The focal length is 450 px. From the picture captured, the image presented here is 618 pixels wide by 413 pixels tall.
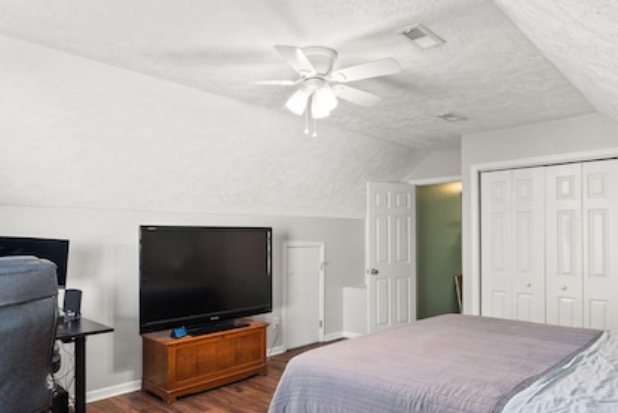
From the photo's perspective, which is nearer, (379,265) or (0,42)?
(0,42)

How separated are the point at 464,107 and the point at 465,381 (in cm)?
282

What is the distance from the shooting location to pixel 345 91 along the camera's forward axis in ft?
9.46

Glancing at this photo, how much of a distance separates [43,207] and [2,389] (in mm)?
1617

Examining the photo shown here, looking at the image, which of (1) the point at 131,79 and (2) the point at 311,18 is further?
(1) the point at 131,79

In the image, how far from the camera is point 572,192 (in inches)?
174

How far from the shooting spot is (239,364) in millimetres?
3999

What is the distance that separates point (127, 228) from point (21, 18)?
1849 millimetres

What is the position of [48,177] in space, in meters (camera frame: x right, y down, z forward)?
(-1.91, -0.21, 3.18)

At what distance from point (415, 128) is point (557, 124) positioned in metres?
1.33

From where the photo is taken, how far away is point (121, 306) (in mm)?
3678

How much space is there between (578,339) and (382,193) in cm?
336

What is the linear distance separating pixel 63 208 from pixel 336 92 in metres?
2.27

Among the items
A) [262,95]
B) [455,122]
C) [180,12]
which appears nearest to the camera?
[180,12]

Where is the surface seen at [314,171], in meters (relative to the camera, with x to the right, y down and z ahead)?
(0.05, -0.38, 4.95)

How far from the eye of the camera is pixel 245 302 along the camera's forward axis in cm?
429

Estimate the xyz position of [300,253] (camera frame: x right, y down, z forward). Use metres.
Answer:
(-0.11, 0.56, 5.25)

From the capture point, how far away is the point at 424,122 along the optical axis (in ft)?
15.1

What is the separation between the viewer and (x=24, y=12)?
2269mm

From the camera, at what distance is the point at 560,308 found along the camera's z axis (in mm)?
4414

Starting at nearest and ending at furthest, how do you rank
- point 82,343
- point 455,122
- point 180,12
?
point 180,12 → point 82,343 → point 455,122

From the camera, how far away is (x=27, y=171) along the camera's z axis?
3067 mm

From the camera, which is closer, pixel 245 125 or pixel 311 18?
pixel 311 18
